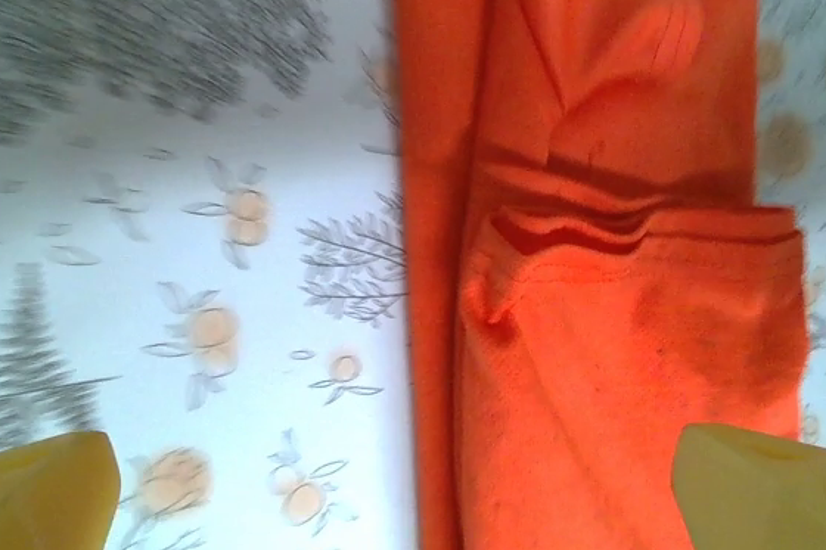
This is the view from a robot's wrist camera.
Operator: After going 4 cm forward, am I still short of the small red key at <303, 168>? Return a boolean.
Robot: No small red key in this image
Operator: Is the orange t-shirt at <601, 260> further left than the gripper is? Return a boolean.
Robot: False
